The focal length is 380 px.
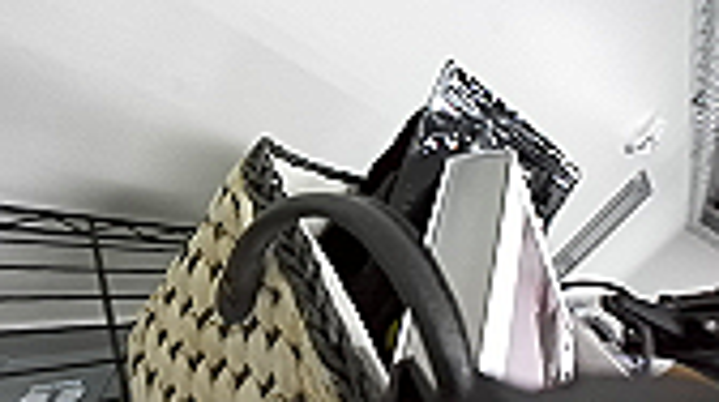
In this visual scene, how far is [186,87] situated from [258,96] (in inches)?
2.89

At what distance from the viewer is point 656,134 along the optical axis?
122.0 centimetres

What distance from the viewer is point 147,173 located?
1.307 feet

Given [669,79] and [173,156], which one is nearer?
[173,156]

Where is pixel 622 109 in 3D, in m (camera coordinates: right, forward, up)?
(0.694, 0.986, 0.266)

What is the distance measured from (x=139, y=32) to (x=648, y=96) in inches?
48.13

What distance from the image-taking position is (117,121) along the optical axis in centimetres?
35.2

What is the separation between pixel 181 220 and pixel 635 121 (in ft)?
4.05

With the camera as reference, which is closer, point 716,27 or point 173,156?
point 173,156

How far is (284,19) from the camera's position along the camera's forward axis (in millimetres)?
372

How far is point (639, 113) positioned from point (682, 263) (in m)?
3.27

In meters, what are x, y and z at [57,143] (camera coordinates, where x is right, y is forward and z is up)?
(-0.262, 0.337, 0.061)

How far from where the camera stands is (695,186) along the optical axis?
2299 mm

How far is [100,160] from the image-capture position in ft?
1.20

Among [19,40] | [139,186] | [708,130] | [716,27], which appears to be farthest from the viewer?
[708,130]

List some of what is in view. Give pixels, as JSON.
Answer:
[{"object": "handle", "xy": [404, 254]}, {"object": "white box", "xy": [494, 267]}]

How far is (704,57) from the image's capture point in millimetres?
1027

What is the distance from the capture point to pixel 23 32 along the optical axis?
0.919 feet
